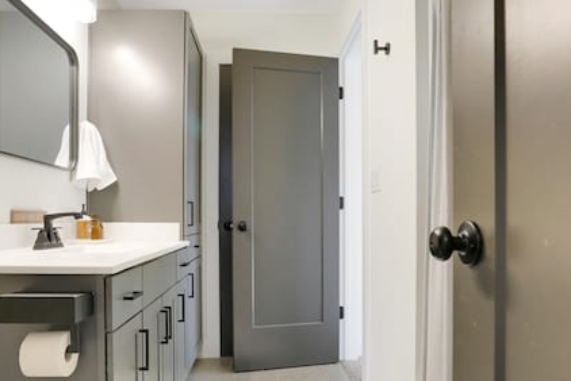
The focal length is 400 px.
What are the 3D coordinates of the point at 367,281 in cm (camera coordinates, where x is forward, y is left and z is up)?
(205, -42, -48)

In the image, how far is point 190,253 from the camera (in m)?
2.45

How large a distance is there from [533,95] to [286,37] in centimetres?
283

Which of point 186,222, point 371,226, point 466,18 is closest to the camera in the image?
point 466,18

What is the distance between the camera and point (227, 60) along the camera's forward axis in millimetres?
3006

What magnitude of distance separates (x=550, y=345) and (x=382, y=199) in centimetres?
141

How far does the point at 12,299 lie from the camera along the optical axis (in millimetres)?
970

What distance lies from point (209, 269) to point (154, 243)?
3.04ft

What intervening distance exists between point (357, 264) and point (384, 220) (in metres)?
1.25

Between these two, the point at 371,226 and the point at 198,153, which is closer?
the point at 371,226

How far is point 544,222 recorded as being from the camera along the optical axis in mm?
445

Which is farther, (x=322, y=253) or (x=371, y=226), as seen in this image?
(x=322, y=253)

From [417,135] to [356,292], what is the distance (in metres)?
1.76

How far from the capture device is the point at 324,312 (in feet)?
8.92

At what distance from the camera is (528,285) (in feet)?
1.52

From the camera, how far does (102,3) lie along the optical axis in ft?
8.37

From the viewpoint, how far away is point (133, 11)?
7.68 ft

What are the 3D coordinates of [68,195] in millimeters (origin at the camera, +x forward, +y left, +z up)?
(2025, 1148, -27)

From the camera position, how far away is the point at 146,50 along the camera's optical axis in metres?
2.32

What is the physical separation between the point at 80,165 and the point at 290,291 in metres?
1.52

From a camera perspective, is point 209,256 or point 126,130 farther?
point 209,256

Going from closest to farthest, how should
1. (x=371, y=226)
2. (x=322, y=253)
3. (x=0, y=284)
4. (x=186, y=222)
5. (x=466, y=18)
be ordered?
(x=466, y=18)
(x=0, y=284)
(x=371, y=226)
(x=186, y=222)
(x=322, y=253)

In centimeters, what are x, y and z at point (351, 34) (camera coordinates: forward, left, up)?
(255, -40, 97)
